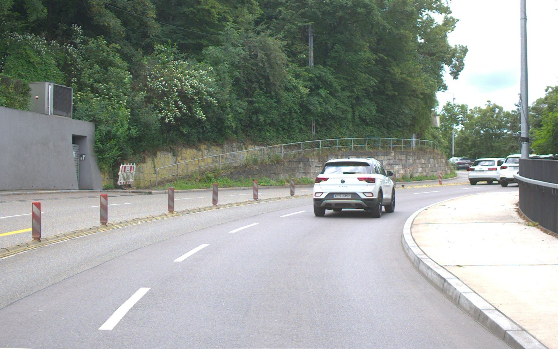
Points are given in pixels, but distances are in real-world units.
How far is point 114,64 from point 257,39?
35.3 feet

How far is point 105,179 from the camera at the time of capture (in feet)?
135

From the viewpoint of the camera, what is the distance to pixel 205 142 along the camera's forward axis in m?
49.5

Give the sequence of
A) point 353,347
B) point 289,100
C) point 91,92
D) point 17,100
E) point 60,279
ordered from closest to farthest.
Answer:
point 353,347
point 60,279
point 17,100
point 91,92
point 289,100

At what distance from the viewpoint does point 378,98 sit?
66204mm

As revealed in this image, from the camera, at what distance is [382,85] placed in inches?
2575

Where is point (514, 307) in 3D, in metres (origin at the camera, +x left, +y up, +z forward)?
(-2.39, -1.36, 10.04)

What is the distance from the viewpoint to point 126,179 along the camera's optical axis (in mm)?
44045

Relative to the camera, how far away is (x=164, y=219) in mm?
24152

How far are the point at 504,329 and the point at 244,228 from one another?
13095 millimetres

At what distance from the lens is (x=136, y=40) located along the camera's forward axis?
52271mm

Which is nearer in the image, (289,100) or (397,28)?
(289,100)

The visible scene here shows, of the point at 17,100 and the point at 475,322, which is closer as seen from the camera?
the point at 475,322

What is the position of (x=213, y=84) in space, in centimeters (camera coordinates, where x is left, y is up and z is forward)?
(307, 418, 4834)

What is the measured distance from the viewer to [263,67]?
5309cm

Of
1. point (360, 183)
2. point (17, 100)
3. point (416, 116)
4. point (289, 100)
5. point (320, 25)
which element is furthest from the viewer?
point (416, 116)

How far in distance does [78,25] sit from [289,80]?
1160 centimetres

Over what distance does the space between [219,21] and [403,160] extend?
17799mm

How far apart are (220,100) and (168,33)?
778cm

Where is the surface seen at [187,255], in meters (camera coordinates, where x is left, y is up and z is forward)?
(1.43, -1.33, 15.83)

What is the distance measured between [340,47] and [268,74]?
8.35 metres

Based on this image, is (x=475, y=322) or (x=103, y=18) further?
(x=103, y=18)

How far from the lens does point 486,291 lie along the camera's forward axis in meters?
11.0
